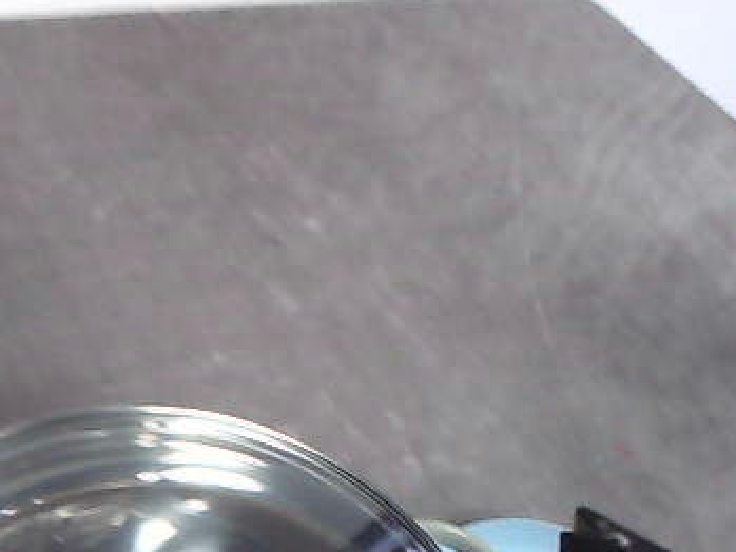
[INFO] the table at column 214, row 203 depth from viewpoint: 68.4 centimeters
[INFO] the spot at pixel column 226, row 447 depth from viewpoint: 36.6 centimeters
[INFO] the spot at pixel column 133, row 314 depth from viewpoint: 58.1 centimeters
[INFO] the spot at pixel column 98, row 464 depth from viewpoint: 34.6 centimeters
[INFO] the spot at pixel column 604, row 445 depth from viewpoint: 64.8 centimeters
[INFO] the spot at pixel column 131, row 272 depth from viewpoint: 60.7 centimeters
